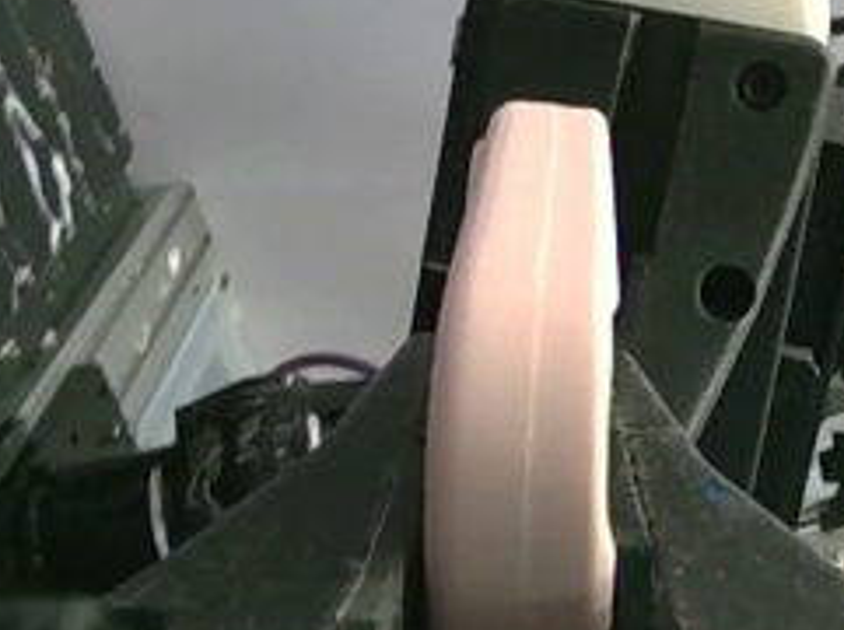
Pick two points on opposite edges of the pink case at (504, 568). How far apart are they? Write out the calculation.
Real size ~ 1.2 cm
Edges: (427, 567), (613, 570)
Apparent size = sqrt((613 - 427)**2 + (570 - 567)**2) = 186 px
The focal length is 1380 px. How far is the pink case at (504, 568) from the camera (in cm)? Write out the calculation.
Depth = focal length * real size / apparent size = 1380 * 1.2 / 186 = 8.9 cm
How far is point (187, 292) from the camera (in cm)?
77.5
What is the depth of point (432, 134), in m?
0.783
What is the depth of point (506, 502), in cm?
9.1
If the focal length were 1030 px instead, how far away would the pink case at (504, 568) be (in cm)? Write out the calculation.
Depth = focal length * real size / apparent size = 1030 * 1.2 / 186 = 6.6 cm
